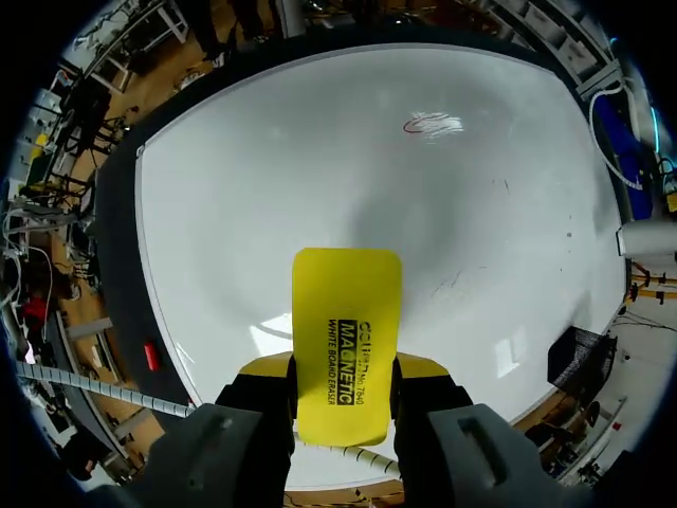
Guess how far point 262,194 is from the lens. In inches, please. 8
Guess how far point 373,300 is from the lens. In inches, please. 4
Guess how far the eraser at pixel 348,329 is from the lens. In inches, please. 4
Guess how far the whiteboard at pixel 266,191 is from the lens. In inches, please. 8
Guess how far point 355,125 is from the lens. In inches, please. 8
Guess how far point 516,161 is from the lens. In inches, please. 8
